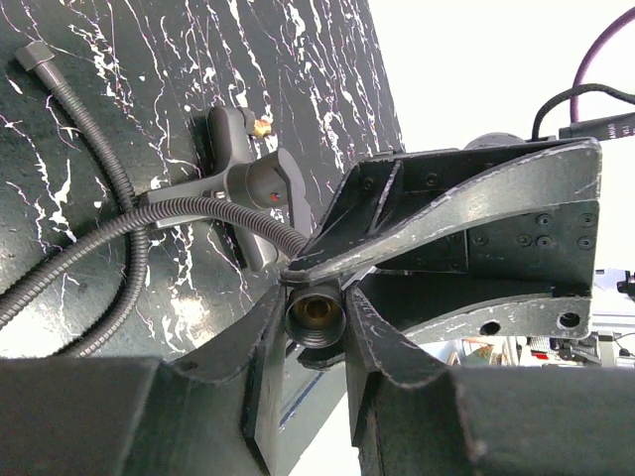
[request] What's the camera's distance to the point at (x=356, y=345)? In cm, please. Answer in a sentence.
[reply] In this image, the depth of the point at (x=356, y=345) is roughly 8.6 cm.
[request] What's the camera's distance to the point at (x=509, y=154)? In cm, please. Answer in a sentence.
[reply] In this image, the depth of the point at (x=509, y=154) is roughly 15.3 cm.
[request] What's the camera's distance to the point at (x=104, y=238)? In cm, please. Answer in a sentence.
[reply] In this image, the depth of the point at (x=104, y=238) is roughly 29.3 cm.
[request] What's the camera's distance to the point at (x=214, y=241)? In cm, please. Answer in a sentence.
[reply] In this image, the depth of the point at (x=214, y=241) is roughly 39.9 cm.
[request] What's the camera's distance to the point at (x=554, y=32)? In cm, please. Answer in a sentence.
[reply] In this image, the depth of the point at (x=554, y=32) is roughly 65.9 cm.
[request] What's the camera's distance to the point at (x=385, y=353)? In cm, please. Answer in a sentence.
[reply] In this image, the depth of the point at (x=385, y=353) is roughly 8.1 cm.
